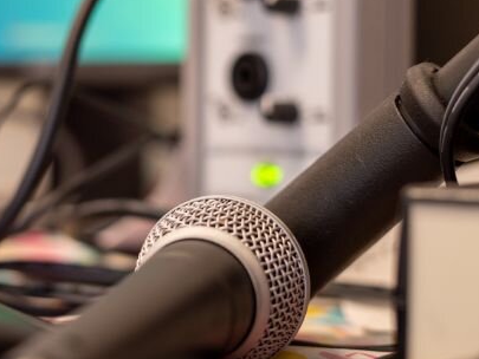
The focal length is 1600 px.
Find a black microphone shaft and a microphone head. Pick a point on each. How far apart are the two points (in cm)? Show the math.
Black microphone shaft: at (150, 326), depth ≈ 41.7 cm
Microphone head: at (254, 255), depth ≈ 45.7 cm
Offset in the image plane ≈ 3.4 cm
Depth offset = 45.7 - 41.7 = 4.0 cm
Straight-line distance = √(offset in the image plane² + depth offset²) = √(3.4² + 4.0²) = 5.2 cm
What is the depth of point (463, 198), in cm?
42.1
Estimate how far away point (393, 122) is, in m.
0.49
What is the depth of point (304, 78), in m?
0.73
